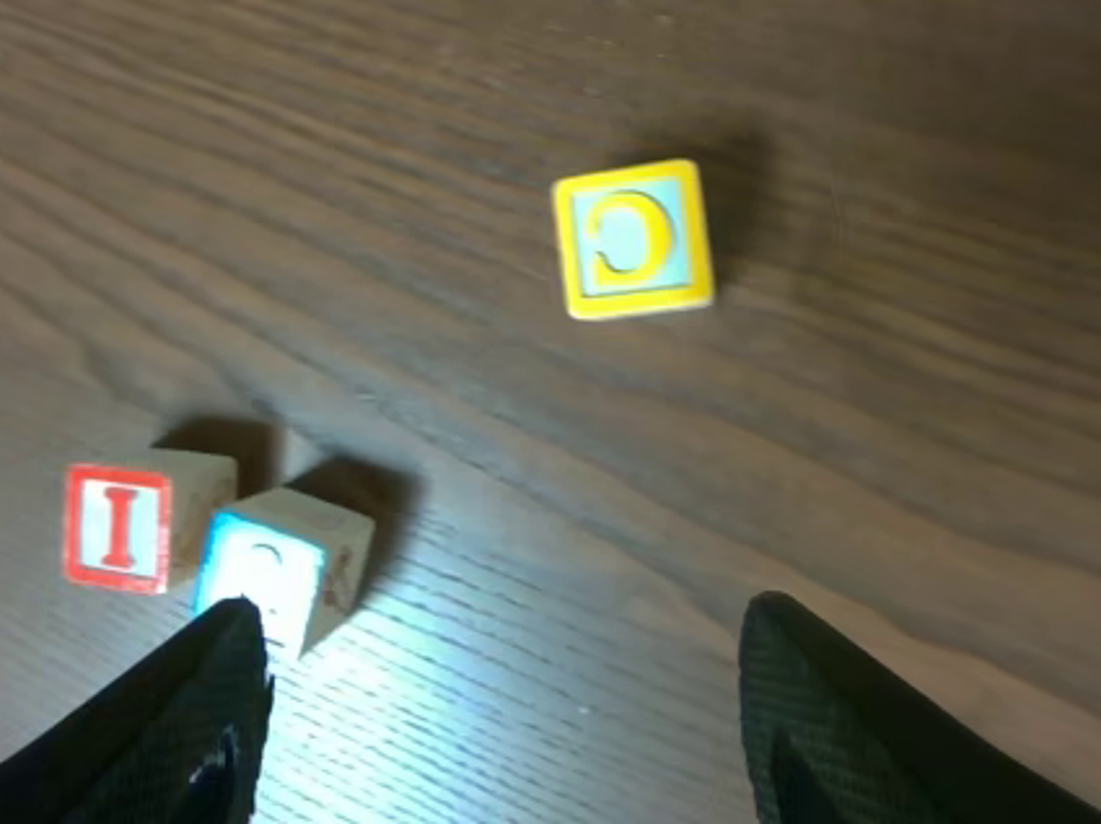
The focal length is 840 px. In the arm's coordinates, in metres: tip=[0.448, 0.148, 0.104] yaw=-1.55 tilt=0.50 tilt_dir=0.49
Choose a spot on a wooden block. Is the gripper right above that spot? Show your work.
Wooden block: pixel (288, 540)
Spot straight below the gripper: (606, 505)
Gap right in the picture ≈ -0.069 m
Gap up in the picture ≈ -0.007 m
Picture right, in the arm's axes = (cos(yaw), sin(yaw)) = (cos(-1.55), sin(-1.55)) = (0.021, -1.000)
Picture up, in the arm's axes = (-sin(yaw), cos(yaw)) = (1.000, 0.021)
Move = gap right × picture right + gap up × picture up = -0.069 × (0.021, -1.000) + (-0.007) × (1.000, 0.021) = (-0.008, 0.069) m
Target = tip + move = (0.448, 0.148) + (-0.008, 0.069) = (0.440, 0.217) m
Length of the move = √((-0.008)² + 0.069²) = 0.069 m
Lined up (within 0.02 m)? 0.069 ≥ 0.02, so no
